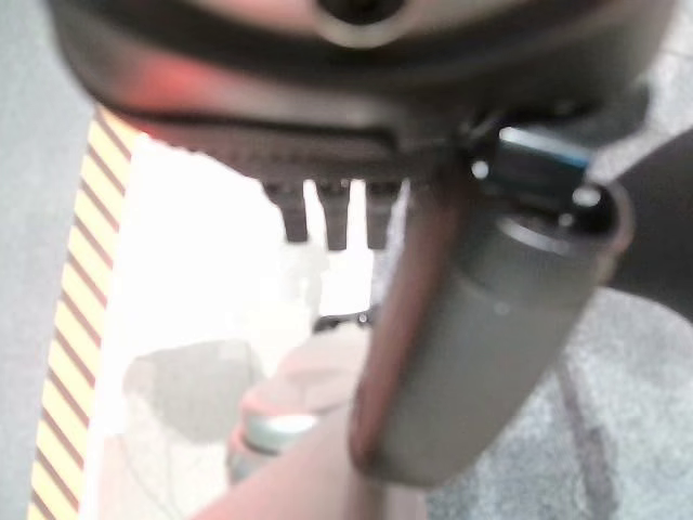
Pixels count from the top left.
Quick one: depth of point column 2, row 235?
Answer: 49.9 cm
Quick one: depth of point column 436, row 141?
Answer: 5.4 cm
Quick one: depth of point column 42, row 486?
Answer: 46.8 cm
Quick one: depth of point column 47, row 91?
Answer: 52.4 cm
